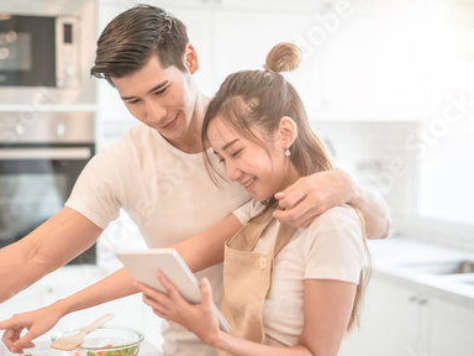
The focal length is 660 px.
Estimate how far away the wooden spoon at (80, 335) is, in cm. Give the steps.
Opposite edges: (52, 347), (113, 316)
Real size parallel to the image plane ≈ 15.4 cm
Apparent size = √((113 - 52)² + (347 - 316)²) = 68 px
Depth = focal length · real size / apparent size = 660 · 15.4 / 68 = 149.5 cm
